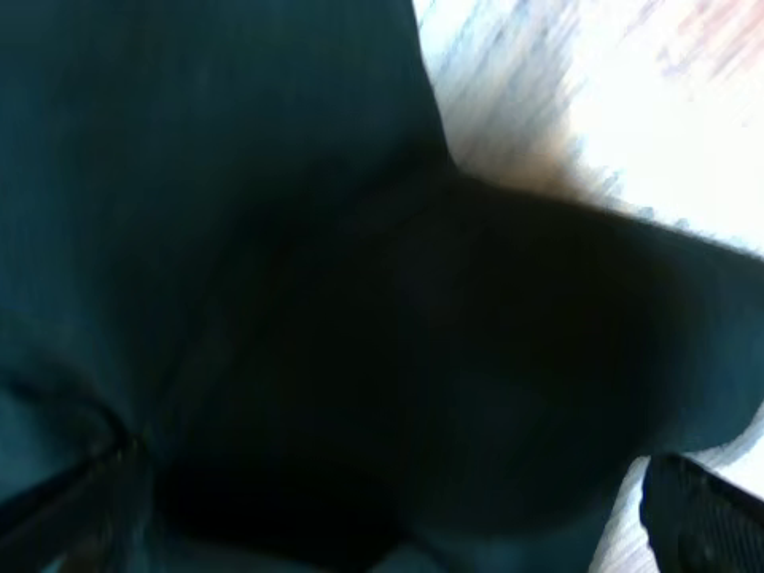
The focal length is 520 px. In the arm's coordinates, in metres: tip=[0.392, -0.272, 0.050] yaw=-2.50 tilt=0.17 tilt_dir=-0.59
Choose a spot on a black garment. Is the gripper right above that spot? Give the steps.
Black garment: at (389, 341)
Where the gripper would land: (406, 353)
Error right in the image ≈ -0.005 m
Error up in the image ≈ 0.004 m
Image right, in the arm's axes = (cos(yaw), sin(yaw)) = (cos(-2.50), sin(-2.50)) = (-0.801, -0.598)
Image up, in the arm's axes = (-sin(yaw), cos(yaw)) = (0.598, -0.801)
Move = error right × image right + error up × image up = -0.005 × (-0.801, -0.598) + 0.004 × (0.598, -0.801) = (0.006, 0.000) m
Target = tip + move = (0.392, -0.272) + (0.006, 0.000) = (0.398, -0.272) m
Distance to move = √(0.006² + 0.000²) = 0.006 m
Lined up (within 0.02 m)? 0.006 < 0.02, so yes
